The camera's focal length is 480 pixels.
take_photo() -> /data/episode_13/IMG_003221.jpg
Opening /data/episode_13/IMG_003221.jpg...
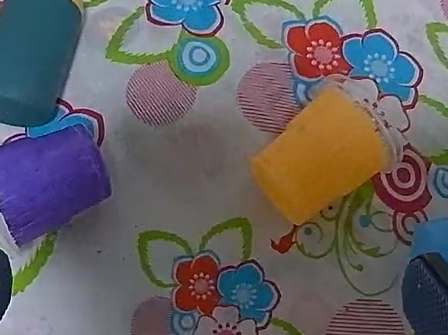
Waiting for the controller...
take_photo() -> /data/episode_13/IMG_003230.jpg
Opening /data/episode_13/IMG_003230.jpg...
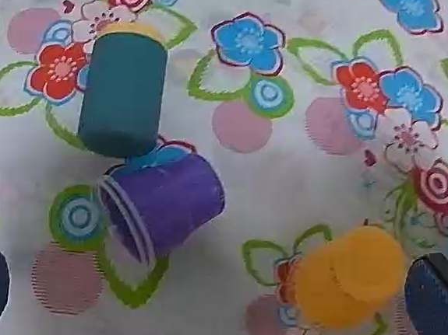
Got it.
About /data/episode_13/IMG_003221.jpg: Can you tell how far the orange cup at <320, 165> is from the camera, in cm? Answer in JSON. {"estimate_cm": 28.6}
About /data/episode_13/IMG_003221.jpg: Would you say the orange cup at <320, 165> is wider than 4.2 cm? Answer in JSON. {"estimate": true}
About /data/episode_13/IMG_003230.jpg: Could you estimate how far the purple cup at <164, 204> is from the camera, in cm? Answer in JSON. {"estimate_cm": 32.0}
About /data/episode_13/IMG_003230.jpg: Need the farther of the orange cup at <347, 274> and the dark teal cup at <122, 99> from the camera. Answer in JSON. {"estimate": "dark teal cup"}
